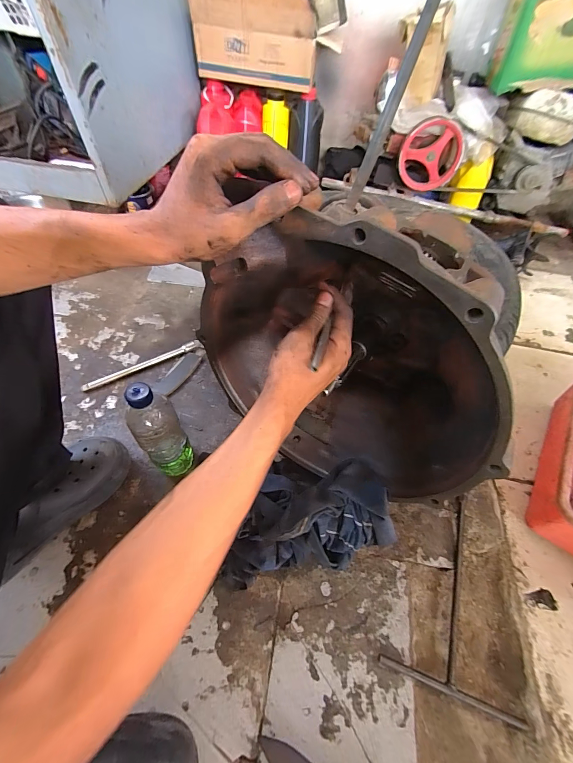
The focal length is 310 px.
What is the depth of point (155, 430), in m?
0.46
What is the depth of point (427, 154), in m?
0.95
